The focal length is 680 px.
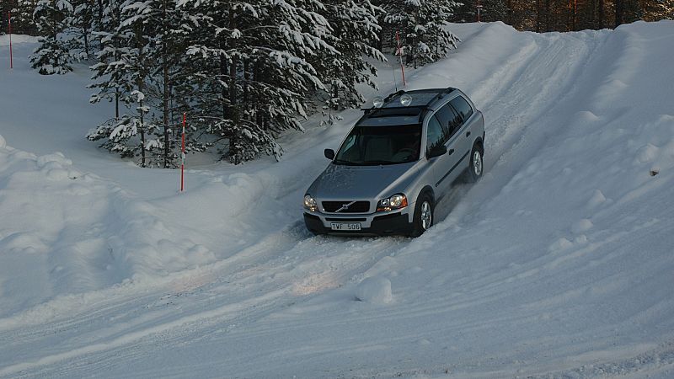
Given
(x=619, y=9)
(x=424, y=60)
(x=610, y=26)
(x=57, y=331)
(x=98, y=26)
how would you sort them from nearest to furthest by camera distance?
(x=57, y=331) < (x=98, y=26) < (x=424, y=60) < (x=619, y=9) < (x=610, y=26)

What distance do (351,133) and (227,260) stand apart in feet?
10.7

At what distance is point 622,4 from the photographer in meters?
38.8

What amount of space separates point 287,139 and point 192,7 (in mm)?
4439

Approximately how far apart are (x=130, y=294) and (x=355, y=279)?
2.83 meters

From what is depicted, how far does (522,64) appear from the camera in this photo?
2109cm

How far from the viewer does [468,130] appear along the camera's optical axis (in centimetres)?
1199

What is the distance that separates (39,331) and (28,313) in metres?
0.57

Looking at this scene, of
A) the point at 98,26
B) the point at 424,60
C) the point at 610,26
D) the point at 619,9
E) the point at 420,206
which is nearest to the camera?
the point at 420,206

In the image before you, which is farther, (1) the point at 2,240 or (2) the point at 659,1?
(2) the point at 659,1

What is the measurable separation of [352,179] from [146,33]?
789 cm

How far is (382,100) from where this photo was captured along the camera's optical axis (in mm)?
12625

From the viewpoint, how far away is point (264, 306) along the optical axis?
25.4ft

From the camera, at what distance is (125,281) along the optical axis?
8.70 m

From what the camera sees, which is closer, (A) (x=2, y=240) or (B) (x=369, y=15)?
(A) (x=2, y=240)

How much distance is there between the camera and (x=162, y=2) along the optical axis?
14.3 meters

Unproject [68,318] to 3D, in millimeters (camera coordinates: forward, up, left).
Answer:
(7852, -1495, 3101)

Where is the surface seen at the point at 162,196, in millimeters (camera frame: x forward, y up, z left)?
(11859, -125, 3052)

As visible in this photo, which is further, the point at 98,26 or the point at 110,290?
the point at 98,26

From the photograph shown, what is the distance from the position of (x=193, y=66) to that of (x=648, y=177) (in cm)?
1028

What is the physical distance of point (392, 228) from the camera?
960cm

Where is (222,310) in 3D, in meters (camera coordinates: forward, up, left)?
(7.61, -1.35, 1.28)

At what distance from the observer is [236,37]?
1432cm
